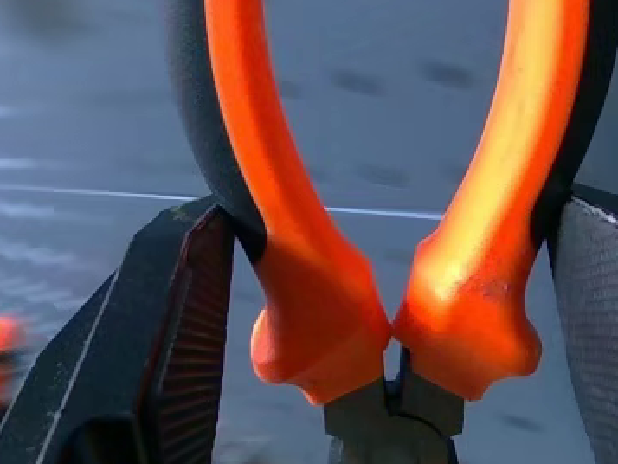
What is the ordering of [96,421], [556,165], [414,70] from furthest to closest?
[414,70] > [556,165] > [96,421]

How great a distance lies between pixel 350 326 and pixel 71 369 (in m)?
0.038

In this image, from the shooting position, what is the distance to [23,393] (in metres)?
0.067

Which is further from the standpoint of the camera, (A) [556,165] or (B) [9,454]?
(A) [556,165]

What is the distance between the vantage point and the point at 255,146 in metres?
0.080

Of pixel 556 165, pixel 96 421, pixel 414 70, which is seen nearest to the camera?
pixel 96 421

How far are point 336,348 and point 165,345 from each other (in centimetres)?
3.3

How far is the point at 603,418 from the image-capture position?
0.260 feet

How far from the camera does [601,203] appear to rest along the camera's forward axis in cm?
8.1

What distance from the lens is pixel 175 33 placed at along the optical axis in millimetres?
75

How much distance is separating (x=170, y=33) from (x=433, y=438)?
0.067m

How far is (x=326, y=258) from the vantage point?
0.088 m

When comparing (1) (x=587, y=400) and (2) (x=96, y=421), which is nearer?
(2) (x=96, y=421)

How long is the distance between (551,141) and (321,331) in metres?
0.038

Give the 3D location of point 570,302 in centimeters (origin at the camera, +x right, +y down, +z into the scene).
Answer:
(3.3, 0.9, 8.8)

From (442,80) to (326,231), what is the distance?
80 millimetres

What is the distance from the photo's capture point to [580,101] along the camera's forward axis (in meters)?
0.079

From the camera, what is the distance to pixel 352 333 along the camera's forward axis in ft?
0.303

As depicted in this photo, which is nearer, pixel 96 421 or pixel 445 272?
pixel 96 421

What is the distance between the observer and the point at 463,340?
0.297 feet

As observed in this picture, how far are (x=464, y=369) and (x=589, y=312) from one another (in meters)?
0.019

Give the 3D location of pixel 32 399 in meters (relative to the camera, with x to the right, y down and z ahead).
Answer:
(-0.026, 0.015, 0.065)

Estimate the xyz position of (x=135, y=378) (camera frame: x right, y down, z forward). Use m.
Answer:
(-0.016, 0.013, 0.063)
